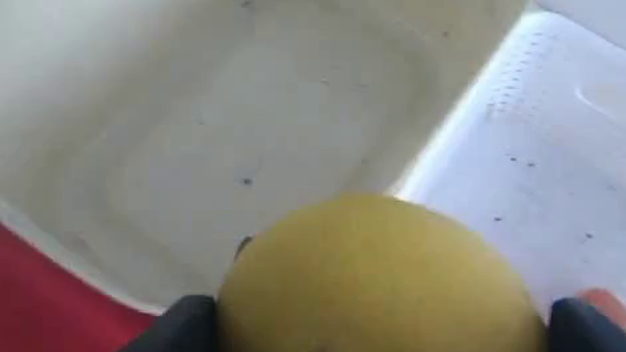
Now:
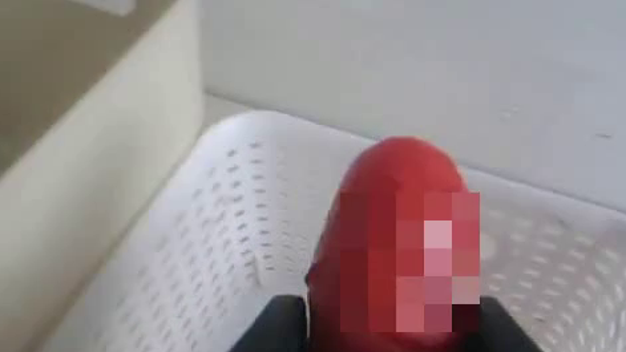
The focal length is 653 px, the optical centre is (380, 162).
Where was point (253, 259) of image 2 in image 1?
[493, 102]
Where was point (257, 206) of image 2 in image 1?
[516, 70]
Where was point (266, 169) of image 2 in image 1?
[535, 49]
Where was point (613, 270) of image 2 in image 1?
out of view
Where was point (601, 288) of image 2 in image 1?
out of view
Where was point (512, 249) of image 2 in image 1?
out of view
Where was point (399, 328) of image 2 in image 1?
moved
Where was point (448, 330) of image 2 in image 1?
moved
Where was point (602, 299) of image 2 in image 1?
out of view
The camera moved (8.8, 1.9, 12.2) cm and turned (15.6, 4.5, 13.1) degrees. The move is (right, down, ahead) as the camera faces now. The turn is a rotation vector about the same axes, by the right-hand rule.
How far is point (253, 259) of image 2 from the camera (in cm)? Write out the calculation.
Same point in image 1: (493, 102)
Lens distortion: small
Without the rotation = (493, 102) rotated by (-15.6, -4.5, -13.1) degrees = (445, 261)
Disparity in x = 445 - 253 = 192 px
Pixels from centre = 445 - 380 = 65 px
Depth = (focal length × move right - pixels from centre × move ahead) / disparity = (653 × 8.8 - 65 × 12.2) / 192 = (5746.4 - 793) / 192 = 4953.4 / 192 = 25.8 cm
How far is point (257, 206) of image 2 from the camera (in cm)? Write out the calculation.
Same point in image 1: (516, 70)
Lens distortion: small
Without the rotation = (516, 70) rotated by (-15.6, -4.5, -13.1) degrees = (459, 225)
Disparity in x = 459 - 257 = 202 px
Pixels from centre = 459 - 380 = 79 px
Depth = (focal length × move right - pixels from centre × move ahead) / disparity = (653 × 8.8 - 79 × 12.2) / 202 = (5746.4 - 963.8) / 202 = 4782.6 / 202 = 23.7 cm
